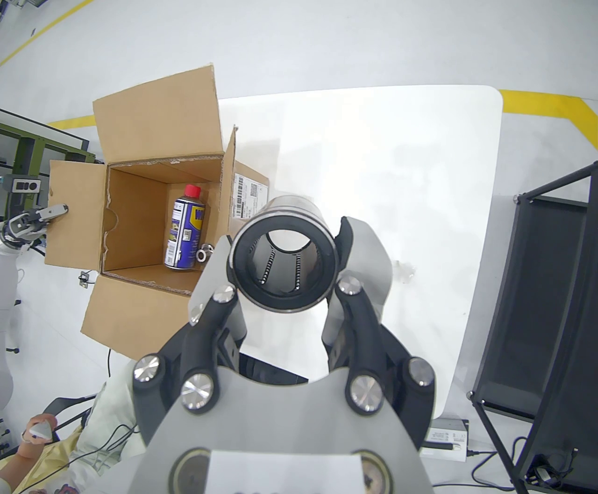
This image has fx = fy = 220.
[request] So how far away from us is the can near (184, 227) in this picture (cm)? Digits only.
[reply] 49.6
[request] Tell me: the box near (74, 220) or the metal cylinder bearing near (284, 261), which is nearer the camera?
[reply] metal cylinder bearing
[request] From end to end, how long is the can near (184, 227) (cm)? Digits only.
[reply] 19.4
